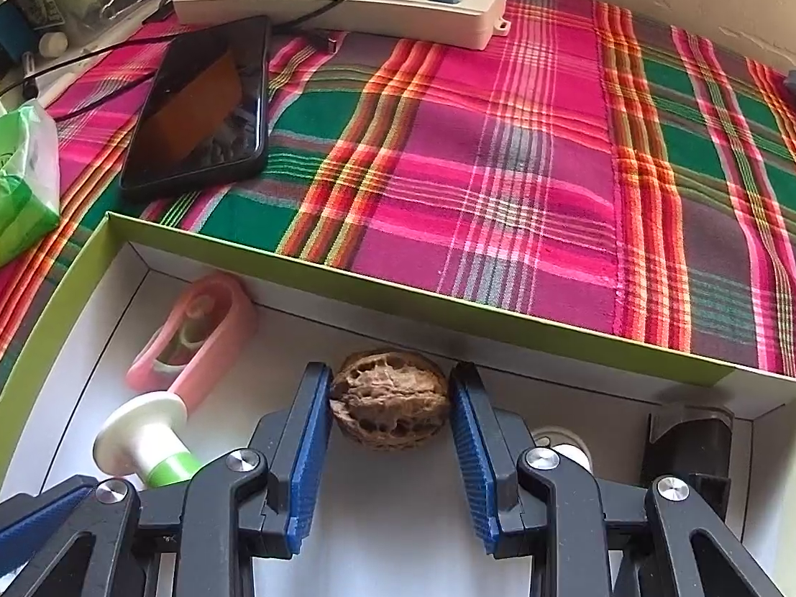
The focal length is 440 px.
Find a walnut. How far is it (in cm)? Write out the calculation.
Location: (387, 397)
Endpoints: (390, 350), (390, 448)
Size in the image = 448 - 350 = 98 px
Physical size ~ 2.5 cm
Depth = focal length * physical size / size in the image = 440 * 2.5 / 98 = 11.2 cm
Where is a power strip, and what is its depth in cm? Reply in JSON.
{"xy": [451, 7], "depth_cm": 22.6}
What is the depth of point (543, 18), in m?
0.269
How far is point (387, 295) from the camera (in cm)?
11.5
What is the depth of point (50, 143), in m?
0.186
